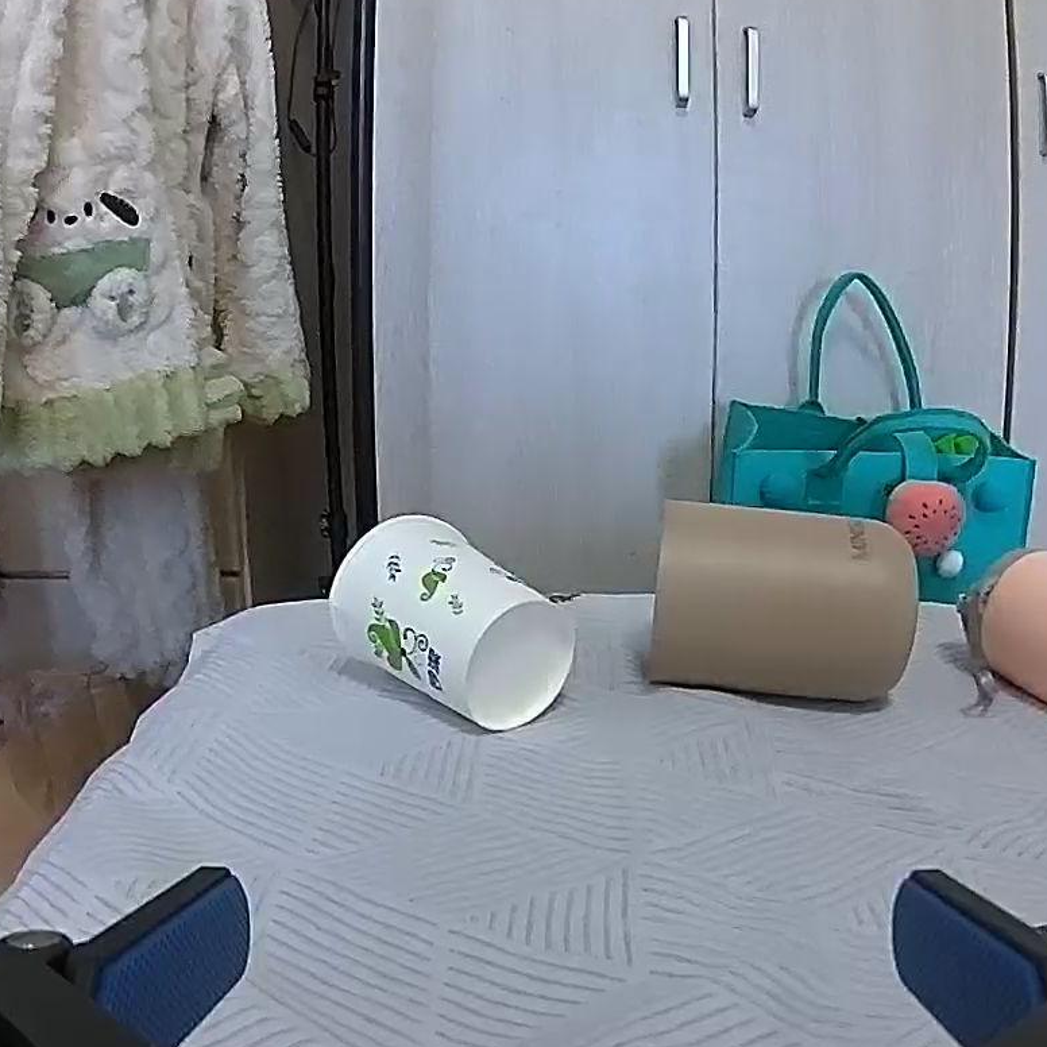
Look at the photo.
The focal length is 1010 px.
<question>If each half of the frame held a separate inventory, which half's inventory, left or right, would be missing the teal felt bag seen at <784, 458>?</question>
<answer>Left</answer>
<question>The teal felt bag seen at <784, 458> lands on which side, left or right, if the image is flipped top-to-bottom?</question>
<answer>Right</answer>
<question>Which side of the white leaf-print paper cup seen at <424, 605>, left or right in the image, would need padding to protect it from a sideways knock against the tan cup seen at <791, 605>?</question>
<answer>Right</answer>
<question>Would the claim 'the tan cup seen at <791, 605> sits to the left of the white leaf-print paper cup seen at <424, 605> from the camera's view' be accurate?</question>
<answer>No</answer>
